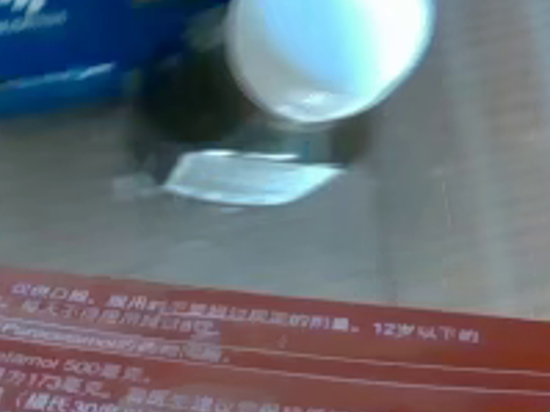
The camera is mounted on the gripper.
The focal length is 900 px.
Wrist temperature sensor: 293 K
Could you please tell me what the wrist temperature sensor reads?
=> 293 K
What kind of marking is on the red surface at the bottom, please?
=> Lines of white printed text
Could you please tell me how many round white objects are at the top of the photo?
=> Just one
What's farther from the viewpoint: the spot seen at (x=327, y=23) or point (x=438, y=374)?
=> the spot seen at (x=327, y=23)
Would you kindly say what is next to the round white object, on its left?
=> A blue object with white lettering is to the left of the round white object.
